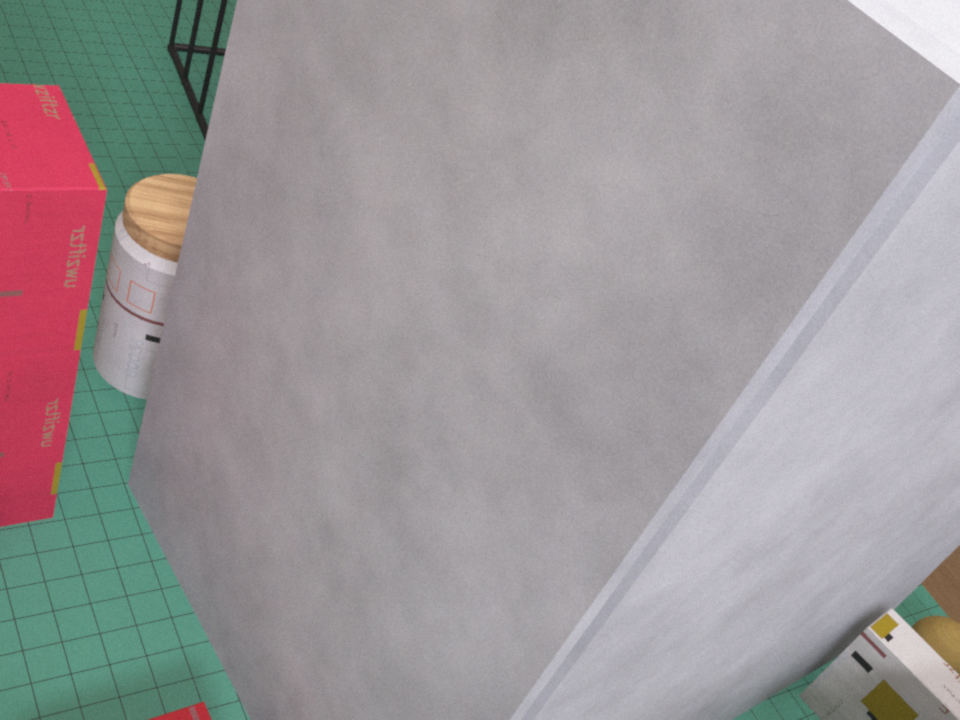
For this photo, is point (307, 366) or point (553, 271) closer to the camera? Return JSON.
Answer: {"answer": "point (553, 271)"}
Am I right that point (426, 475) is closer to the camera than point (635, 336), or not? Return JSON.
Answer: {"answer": false}
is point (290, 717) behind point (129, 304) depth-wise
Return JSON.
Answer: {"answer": false}
